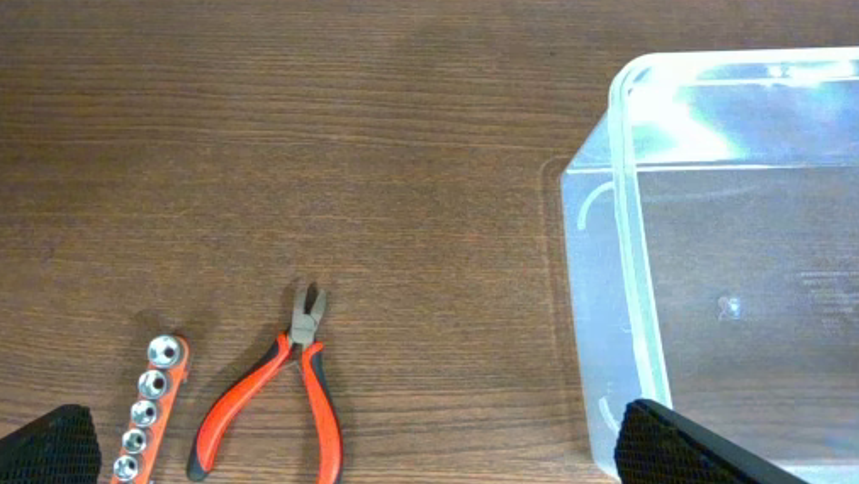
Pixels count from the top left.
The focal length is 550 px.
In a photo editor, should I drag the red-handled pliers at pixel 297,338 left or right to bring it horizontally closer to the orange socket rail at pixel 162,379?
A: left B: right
A

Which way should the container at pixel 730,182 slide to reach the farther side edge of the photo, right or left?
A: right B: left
B

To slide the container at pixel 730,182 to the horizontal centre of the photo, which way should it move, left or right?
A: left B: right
A

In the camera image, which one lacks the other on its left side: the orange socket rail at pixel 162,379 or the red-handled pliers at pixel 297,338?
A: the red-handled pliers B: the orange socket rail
B

